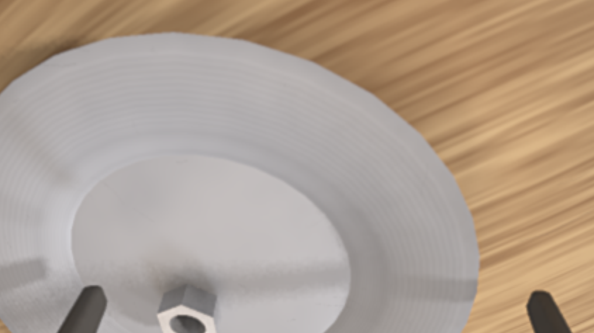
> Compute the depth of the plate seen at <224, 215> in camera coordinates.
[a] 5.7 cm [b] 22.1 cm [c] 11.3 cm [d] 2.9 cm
[c] 11.3 cm
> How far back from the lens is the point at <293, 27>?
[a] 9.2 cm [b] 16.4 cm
[a] 9.2 cm
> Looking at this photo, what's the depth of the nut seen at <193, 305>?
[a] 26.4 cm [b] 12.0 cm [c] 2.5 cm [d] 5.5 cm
[b] 12.0 cm
